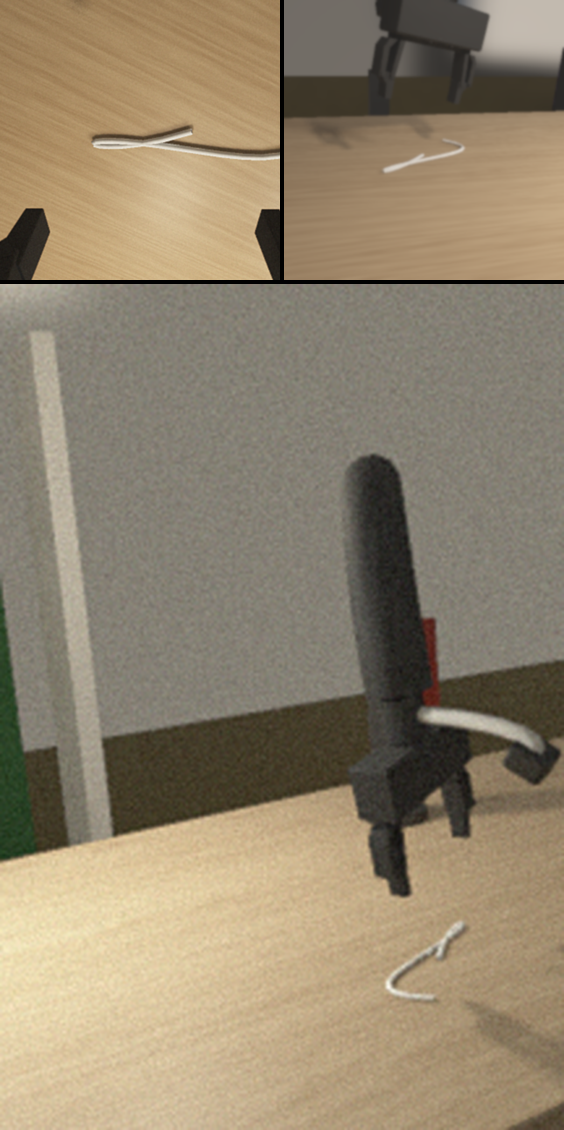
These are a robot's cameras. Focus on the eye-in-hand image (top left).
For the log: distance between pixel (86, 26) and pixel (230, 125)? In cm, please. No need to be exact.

Close to 12 centimetres.

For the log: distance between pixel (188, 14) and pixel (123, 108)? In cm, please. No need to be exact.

Close to 8 centimetres.

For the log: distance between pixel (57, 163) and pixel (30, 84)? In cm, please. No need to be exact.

Close to 7 centimetres.

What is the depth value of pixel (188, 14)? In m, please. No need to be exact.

Its depth is about 0.18 metres.

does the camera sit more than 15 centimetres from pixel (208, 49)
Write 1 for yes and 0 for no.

1

